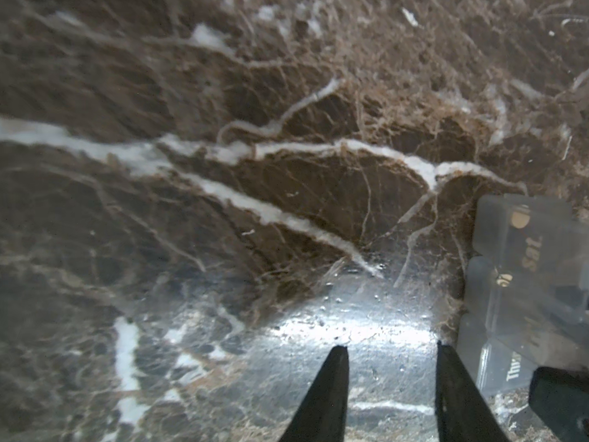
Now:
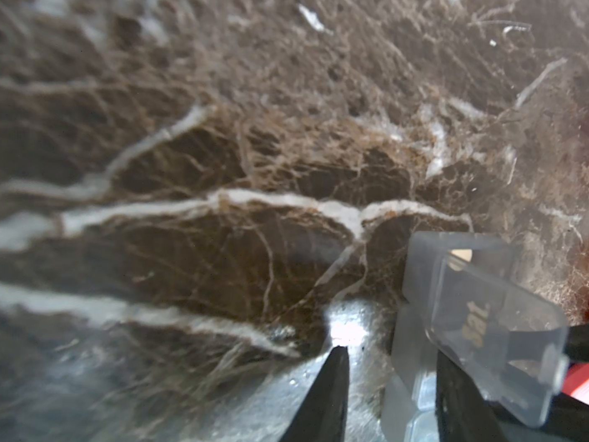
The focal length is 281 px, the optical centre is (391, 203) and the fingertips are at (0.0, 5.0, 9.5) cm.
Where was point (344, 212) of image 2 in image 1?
[423, 166]
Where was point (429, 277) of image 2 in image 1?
[497, 228]
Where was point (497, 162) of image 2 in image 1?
[552, 138]
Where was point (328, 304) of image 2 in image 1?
[406, 240]
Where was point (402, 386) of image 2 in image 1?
[475, 327]
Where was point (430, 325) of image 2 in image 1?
[498, 263]
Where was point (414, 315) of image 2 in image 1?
[484, 262]
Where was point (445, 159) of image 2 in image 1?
[506, 131]
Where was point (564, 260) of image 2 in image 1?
out of view
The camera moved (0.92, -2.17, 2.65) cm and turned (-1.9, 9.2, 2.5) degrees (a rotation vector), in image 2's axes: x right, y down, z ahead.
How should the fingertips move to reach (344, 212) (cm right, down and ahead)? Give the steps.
In image 1: (423, 166)
Lens distortion: small
Corrected for the turn = (423, 166) rotated by (1.9, -9.2, -2.5) degrees = (376, 156)
Disparity in y = 156 - 212 = -56 px
Pixels from centre = 156 - 203 = -47 px
Depth = (focal length * move down - pixels from centre * move ahead) / disparity = (281 * (-2.17) - (-47) * 2.65) / (-56) = (-609.77 - (-124.55)) / (-56) = -485.22 / (-56) = 8.7 cm
Right of the camera = (x - centre x) * depth / focal length = (344 - 391) * 8.7 / 281 = -1.5 cm
Down from the camera = (y - centre y) * depth / focal length = (212 - 203) * 8.7 / 281 = 0.3 cm
Offset = (right, down, depth) - fingertips = (-1.5, 0.3, 8.7) - (0.0, 5.0, 9.5) = (-1.5, -4.7, -0.8) cm
Would the fingertips close on that exact spot? no
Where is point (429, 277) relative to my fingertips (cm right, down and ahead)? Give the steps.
In image 1: (497, 228)
Lens distortion: small
Corrected for the turn = (497, 228) rotated by (1.9, -9.2, -2.5) degrees = (449, 214)
Disparity in y = 214 - 277 = -63 px
Pixels from centre = 214 - 203 = 11 px
Depth = (focal length * move down - pixels from centre * move ahead) / disparity = (281 * (-2.17) - 11 * 2.65) / (-63) = (-609.77 - 29.15) / (-63) = -638.92 / (-63) = 10.1 cm
Right of the camera: about 1.4 cm
Down from the camera: about 2.5 cm
Offset = (right, down, depth) - fingertips = (1.4, 2.5, 10.1) - (0.0, 5.0, 9.5) = (1.4, -2.5, 0.6) cm
Would the fingertips close on that exact spot? no
